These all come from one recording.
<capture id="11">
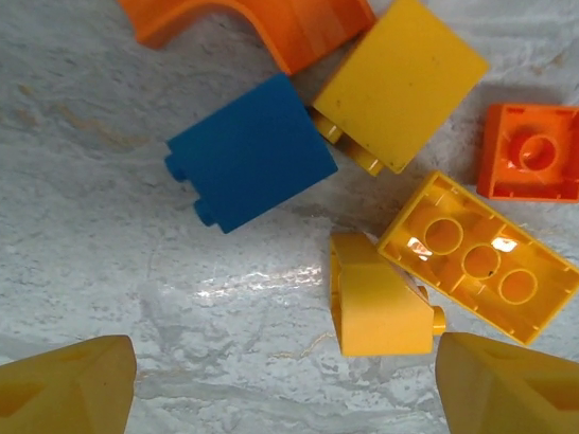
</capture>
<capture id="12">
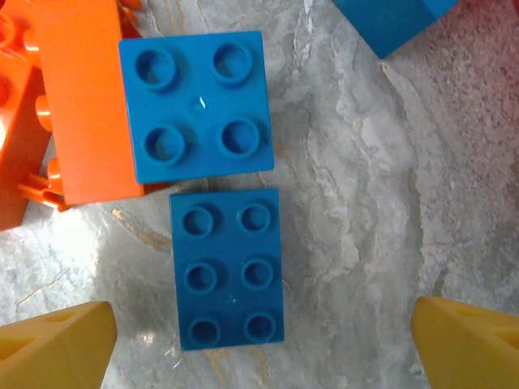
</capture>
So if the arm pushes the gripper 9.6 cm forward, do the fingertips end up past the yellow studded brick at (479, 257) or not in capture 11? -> yep
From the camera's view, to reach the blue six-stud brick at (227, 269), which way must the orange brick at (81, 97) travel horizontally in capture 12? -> right
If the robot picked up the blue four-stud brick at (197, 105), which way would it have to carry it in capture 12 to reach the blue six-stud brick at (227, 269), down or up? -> down
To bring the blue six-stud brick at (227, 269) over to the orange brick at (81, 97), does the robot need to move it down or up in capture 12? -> up
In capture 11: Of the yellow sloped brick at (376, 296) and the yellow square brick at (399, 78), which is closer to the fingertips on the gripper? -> the yellow sloped brick
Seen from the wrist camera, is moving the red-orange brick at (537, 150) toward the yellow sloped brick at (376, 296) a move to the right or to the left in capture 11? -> left
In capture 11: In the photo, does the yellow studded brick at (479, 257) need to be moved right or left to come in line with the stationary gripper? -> left
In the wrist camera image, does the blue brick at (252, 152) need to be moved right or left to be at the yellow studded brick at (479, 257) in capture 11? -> right
